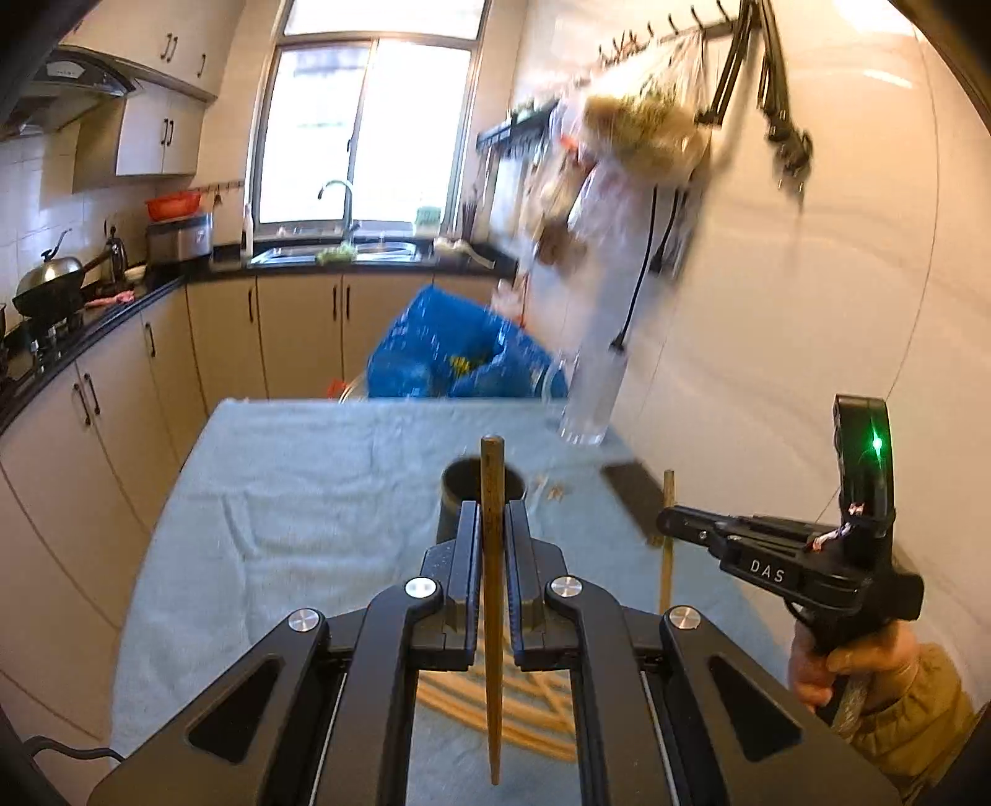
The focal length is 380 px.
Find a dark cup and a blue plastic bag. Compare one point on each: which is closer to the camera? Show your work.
Dark cup: at (462, 477), depth ≈ 37.3 cm
Blue plastic bag: at (445, 348), depth ≈ 91.6 cm
Compare the depths: 37.3 < 91.6
Answer: dark cup
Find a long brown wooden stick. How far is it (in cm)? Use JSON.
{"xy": [493, 449], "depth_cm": 10.6}
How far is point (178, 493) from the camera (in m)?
0.360
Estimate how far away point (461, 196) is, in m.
1.755
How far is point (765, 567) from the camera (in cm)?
13.1
